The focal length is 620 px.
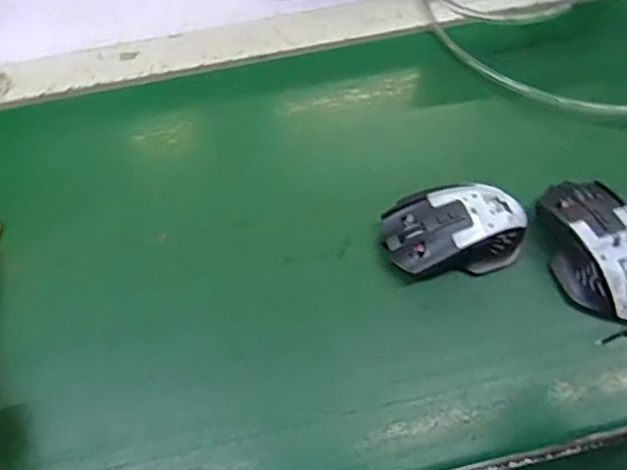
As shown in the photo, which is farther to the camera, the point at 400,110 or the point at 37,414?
the point at 400,110

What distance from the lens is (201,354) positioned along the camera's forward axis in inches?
18.26

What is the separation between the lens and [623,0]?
2.114 ft

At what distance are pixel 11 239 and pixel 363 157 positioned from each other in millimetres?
308

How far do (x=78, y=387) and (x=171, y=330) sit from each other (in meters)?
0.079

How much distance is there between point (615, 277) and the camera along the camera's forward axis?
0.467 metres

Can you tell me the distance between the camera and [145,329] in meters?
0.476

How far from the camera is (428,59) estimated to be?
0.601 m

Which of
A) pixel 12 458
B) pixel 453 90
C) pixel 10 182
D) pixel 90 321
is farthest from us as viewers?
pixel 453 90

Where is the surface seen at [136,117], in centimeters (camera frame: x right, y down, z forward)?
(-16.3, -10.9, 56.4)

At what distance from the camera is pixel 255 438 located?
433 mm

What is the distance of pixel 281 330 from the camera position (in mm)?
467

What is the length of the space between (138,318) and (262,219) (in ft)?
0.418

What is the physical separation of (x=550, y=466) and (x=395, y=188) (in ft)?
0.786

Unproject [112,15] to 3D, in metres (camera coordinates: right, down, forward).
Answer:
(-0.213, -0.233, 0.648)

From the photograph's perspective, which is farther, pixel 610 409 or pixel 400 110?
pixel 400 110

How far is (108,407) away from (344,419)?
17.1cm

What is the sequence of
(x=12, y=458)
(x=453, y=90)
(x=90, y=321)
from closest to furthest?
(x=12, y=458) → (x=90, y=321) → (x=453, y=90)

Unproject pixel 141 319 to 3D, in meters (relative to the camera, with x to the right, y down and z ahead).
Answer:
(-0.135, 0.066, 0.481)

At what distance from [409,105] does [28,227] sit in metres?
0.355

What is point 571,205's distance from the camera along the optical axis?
1.632 ft

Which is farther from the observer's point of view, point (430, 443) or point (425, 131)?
point (425, 131)

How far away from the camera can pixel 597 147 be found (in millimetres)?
560
